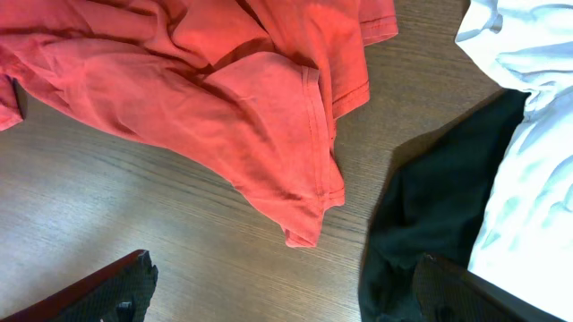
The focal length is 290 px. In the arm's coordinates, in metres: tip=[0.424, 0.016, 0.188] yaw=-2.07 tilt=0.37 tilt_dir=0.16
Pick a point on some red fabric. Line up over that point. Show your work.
Red fabric: at (221, 80)
Where the gripper would land: (329, 172)
Error right in the picture: about -0.103 m
Error up in the picture: about 0.084 m
Picture right, in the arm's axes = (cos(yaw), sin(yaw)) = (cos(-2.07), sin(-2.07)) = (-0.479, -0.878)
Picture up, in the arm's axes = (-sin(yaw), cos(yaw)) = (0.878, -0.479)
Move = error right * picture right + error up * picture up = -0.103 * (-0.479, -0.878) + 0.084 * (0.878, -0.479) = (0.123, 0.050) m
Target = tip + move = (0.424, 0.016) + (0.123, 0.050) = (0.547, 0.066) m
Length of the move = sqrt(0.123^2 + 0.050^2) = 0.133 m
Lined up to begin with (within 0.02 m)? 0.133 >= 0.02, so no
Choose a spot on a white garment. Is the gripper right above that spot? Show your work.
White garment: at (514, 37)
Where the gripper would land: (329, 172)
Error right in the picture: about 0.137 m
Error up in the picture: about 0.111 m
Picture right, in the arm's axes = (cos(yaw), sin(yaw)) = (cos(-2.07), sin(-2.07)) = (-0.479, -0.878)
Picture up, in the arm's axes = (-sin(yaw), cos(yaw)) = (0.878, -0.479)
Move = error right * picture right + error up * picture up = 0.137 * (-0.479, -0.878) + 0.111 * (0.878, -0.479) = (0.032, -0.173) m
Target = tip + move = (0.424, 0.016) + (0.032, -0.173) = (0.456, -0.157) m
Length of the move = sqrt(0.032^2 + (-0.173)^2) = 0.176 m
Lined up (within 0.02 m)? 0.176 >= 0.02, so no
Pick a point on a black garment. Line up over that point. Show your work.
Black garment: at (428, 219)
Where the gripper would land: (329, 172)
Error right in the picture: about 0.085 m
Error up in the picture: about -0.037 m
Picture right, in the arm's axes = (cos(yaw), sin(yaw)) = (cos(-2.07), sin(-2.07)) = (-0.479, -0.878)
Picture up, in the arm's axes = (-sin(yaw), cos(yaw)) = (0.878, -0.479)
Move = error right * picture right + error up * picture up = 0.085 * (-0.479, -0.878) + (-0.037) * (0.878, -0.479) = (-0.073, -0.057) m
Target = tip + move = (0.424, 0.016) + (-0.073, -0.057) = (0.351, -0.041) m
Length of the move = sqrt((-0.073)^2 + (-0.057)^2) = 0.093 m
Lined up to begin with (within 0.02 m)? 0.093 >= 0.02, so no
